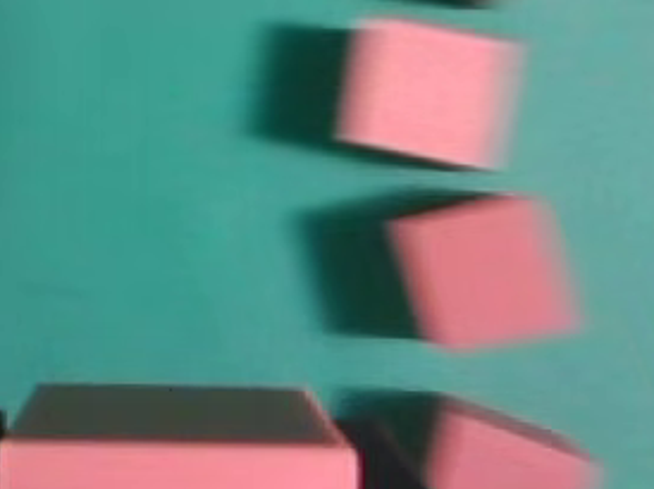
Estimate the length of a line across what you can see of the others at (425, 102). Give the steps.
Real size: about 2.9 cm
Opposite edges: (415, 157), (441, 26)
Apparent size = sqrt((441 - 415)^2 + (157 - 26)^2) = 134 px
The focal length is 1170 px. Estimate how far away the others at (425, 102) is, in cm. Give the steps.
Distance = focal length * real size / apparent size = 1170 * 2.9 / 134 = 25.3 cm
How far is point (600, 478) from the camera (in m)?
0.274
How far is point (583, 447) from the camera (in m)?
0.275
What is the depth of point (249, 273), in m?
0.288
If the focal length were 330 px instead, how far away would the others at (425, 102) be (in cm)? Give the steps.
Distance = focal length * real size / apparent size = 330 * 2.9 / 134 = 7.1 cm
